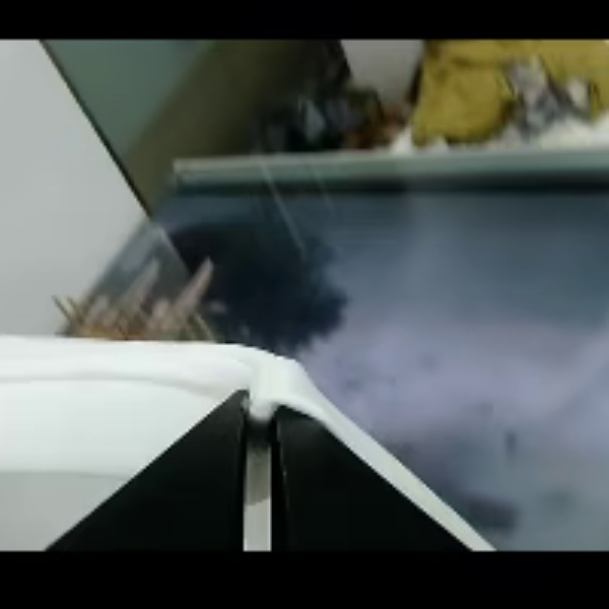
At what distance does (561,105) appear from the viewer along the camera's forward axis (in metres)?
0.894

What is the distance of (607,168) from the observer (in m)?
0.721

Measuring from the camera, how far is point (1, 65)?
0.841 m

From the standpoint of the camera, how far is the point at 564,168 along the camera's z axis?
754mm

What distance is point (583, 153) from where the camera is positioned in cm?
74.3

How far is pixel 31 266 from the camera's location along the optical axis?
918 mm

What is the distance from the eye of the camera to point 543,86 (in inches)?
35.69
